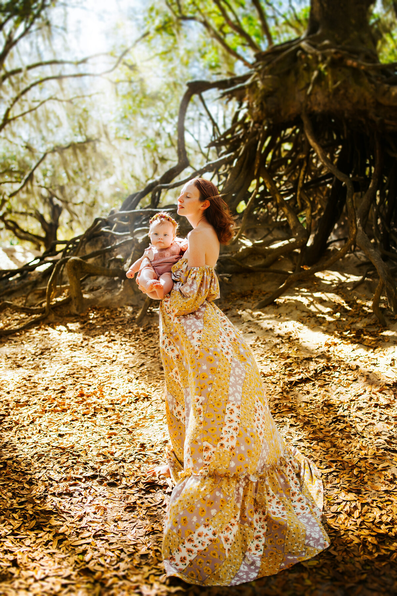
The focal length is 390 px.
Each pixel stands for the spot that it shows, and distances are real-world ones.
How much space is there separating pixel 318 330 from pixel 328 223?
245 centimetres

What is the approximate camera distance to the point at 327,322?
14.8 feet

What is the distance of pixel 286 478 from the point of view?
7.25 feet

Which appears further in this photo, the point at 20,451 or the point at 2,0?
the point at 2,0

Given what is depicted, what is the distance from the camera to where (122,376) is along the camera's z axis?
159 inches

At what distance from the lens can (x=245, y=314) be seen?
501 centimetres

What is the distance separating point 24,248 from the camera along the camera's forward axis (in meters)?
10.4

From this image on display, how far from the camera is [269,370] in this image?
3.79 metres

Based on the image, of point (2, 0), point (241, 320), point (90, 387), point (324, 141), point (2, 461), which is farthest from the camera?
point (2, 0)

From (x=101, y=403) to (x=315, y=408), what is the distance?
1859mm

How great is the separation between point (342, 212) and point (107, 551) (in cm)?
665

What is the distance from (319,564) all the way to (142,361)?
2861 mm

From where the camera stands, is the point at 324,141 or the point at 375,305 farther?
the point at 324,141

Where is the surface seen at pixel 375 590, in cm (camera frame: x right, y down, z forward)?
(74, 122, 163)

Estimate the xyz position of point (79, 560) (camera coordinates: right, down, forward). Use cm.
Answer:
(-56, 123, 183)

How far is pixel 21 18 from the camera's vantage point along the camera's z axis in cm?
857

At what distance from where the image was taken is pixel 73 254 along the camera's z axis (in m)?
6.50

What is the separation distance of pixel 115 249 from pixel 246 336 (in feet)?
9.31

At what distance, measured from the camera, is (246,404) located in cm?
203

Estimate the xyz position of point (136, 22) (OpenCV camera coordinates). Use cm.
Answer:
(-167, -744, 1055)

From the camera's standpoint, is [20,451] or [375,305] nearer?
[20,451]

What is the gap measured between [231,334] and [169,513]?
941 mm

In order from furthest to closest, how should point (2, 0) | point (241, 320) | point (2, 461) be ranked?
point (2, 0)
point (241, 320)
point (2, 461)
